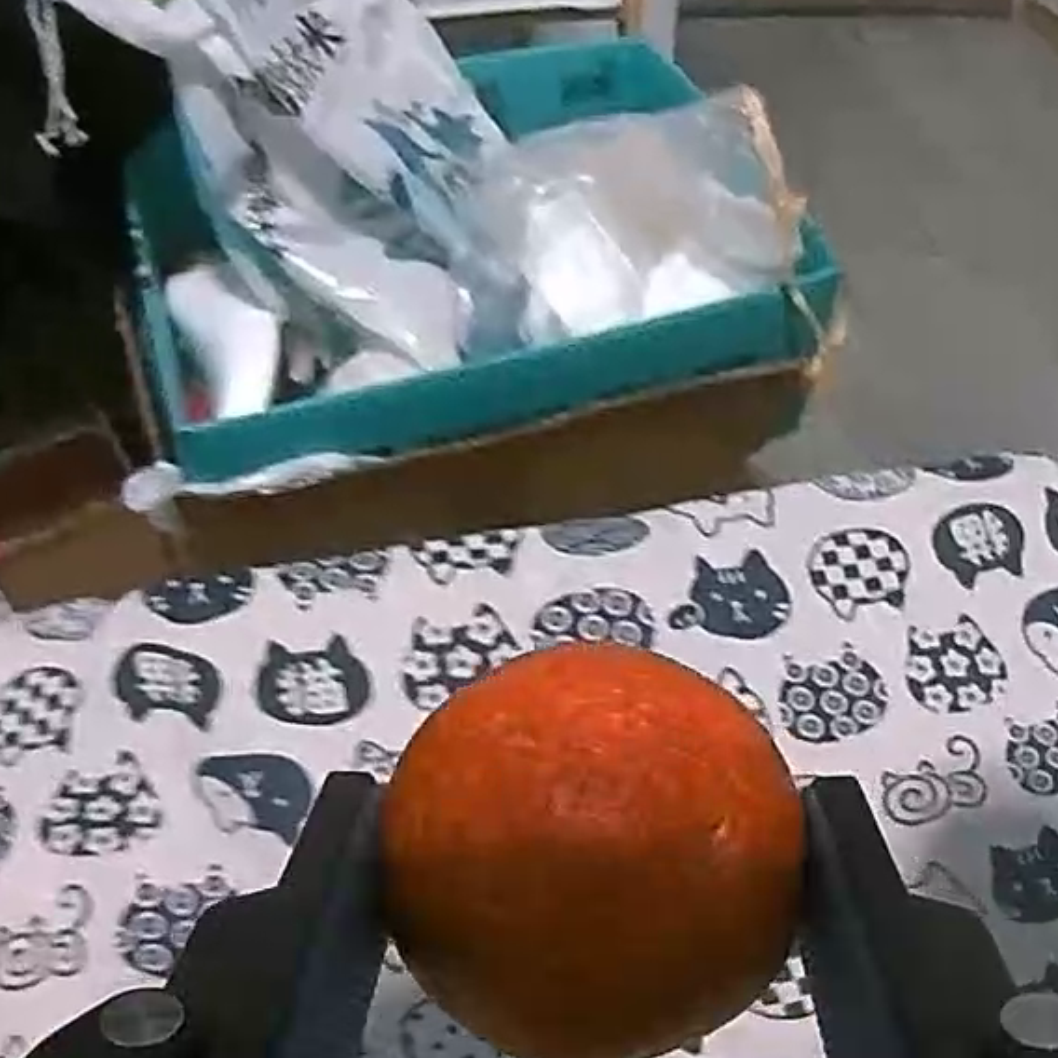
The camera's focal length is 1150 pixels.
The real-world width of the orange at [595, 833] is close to 1.6 inches.
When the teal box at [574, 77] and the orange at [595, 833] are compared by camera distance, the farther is the teal box.
